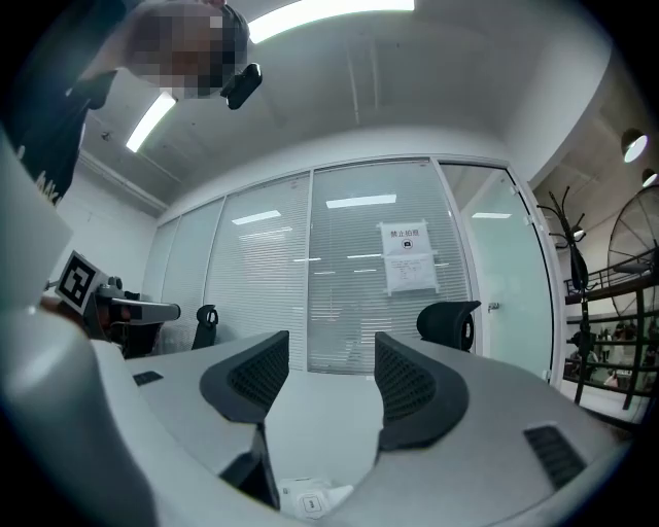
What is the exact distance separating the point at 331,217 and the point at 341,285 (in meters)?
0.507

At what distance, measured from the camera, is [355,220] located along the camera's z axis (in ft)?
3.560

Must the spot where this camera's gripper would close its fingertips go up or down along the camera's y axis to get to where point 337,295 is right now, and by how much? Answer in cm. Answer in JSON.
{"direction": "down", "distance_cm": 18.6}

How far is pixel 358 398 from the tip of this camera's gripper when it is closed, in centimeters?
71.9

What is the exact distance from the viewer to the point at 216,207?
157.3cm

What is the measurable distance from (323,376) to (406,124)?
2354mm

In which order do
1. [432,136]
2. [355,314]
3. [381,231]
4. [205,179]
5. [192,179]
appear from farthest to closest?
[192,179] → [205,179] → [432,136] → [381,231] → [355,314]

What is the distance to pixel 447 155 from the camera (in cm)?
105.7

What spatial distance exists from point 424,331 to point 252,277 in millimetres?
1174

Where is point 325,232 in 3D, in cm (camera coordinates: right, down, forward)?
(-3.0, -18.9, 111.5)

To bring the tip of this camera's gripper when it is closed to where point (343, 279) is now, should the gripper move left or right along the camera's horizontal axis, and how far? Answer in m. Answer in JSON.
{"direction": "right", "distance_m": 0.093}

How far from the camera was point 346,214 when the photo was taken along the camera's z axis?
1118 mm

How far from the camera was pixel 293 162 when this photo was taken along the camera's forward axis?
143.5 cm

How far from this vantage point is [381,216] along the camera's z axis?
1.047 m

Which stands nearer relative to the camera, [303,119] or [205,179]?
[303,119]

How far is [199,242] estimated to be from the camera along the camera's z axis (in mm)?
1479

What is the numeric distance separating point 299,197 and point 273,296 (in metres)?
0.844

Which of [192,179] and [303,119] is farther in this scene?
[192,179]

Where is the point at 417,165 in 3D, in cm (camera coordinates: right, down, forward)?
(74.4, -79.2, 111.1)

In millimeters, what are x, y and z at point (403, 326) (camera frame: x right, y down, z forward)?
(428, 402, 822)

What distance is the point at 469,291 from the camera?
2.547ft

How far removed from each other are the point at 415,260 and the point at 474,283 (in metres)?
0.423

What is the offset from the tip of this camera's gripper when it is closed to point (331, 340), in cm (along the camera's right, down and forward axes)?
(1.3, 45.4, 79.2)

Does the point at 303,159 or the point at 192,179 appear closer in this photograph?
the point at 303,159

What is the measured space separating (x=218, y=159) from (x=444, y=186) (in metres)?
3.113

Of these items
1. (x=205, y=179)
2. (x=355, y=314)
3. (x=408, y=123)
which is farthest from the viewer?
(x=205, y=179)

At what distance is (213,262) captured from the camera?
51.90 inches
